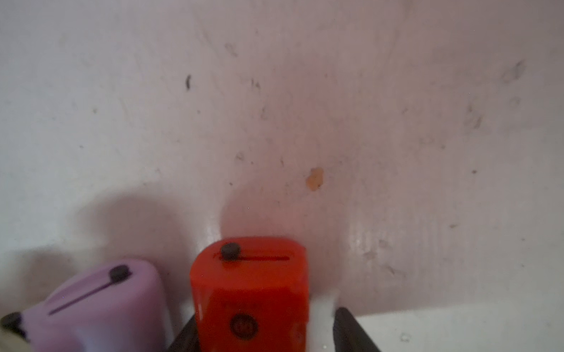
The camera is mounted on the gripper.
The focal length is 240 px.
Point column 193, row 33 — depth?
Roughly 7 centimeters from the viewpoint.
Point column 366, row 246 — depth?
Roughly 9 centimeters from the viewpoint.
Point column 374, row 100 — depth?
Roughly 8 centimeters from the viewpoint.
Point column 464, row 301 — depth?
Roughly 10 centimeters from the viewpoint.
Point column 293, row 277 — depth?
Roughly 7 centimeters from the viewpoint.
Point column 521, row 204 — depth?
Roughly 8 centimeters from the viewpoint.
